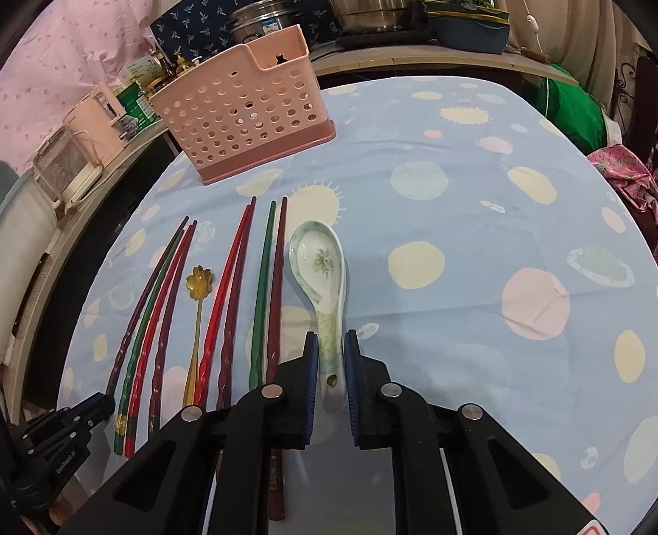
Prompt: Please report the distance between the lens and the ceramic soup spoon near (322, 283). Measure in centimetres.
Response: I'd say 16.0 centimetres.

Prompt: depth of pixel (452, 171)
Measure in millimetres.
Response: It's 194 millimetres away.

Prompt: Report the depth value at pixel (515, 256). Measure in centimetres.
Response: 13.6 centimetres.

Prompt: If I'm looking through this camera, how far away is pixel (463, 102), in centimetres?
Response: Pixel (463, 102) sits about 27.9 centimetres away.

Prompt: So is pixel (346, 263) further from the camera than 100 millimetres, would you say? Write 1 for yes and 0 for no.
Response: 1

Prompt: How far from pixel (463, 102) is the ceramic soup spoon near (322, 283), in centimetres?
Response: Estimated: 33.2 centimetres.

